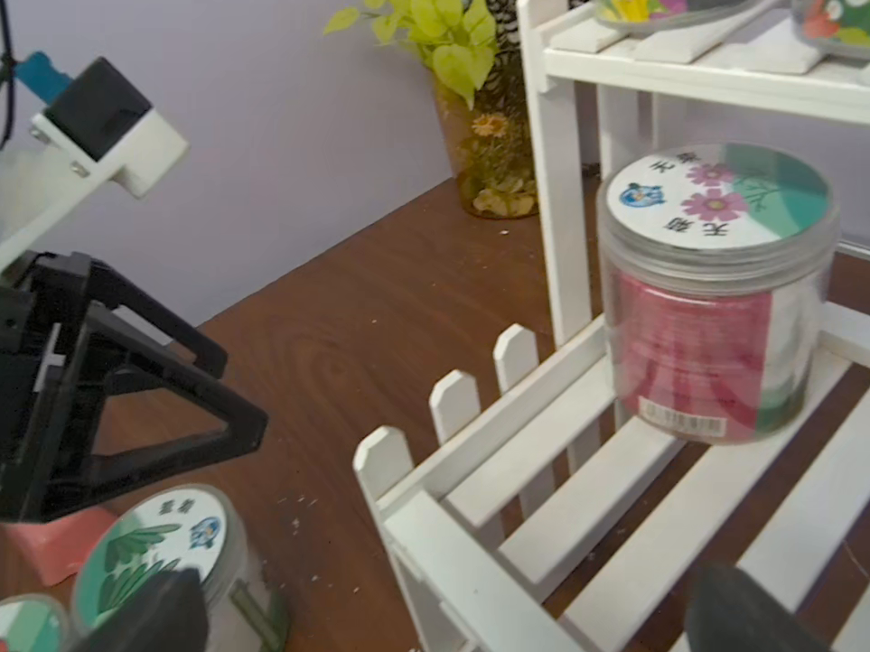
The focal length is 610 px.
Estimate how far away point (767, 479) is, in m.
0.246
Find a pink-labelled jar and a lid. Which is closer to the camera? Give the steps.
Pink-labelled jar: at (715, 217), depth ≈ 22.2 cm
Lid: at (173, 529), depth ≈ 33.2 cm
Comparison: 22.2 < 33.2
Closer: pink-labelled jar
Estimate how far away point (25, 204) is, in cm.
23.4
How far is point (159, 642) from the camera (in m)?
0.080
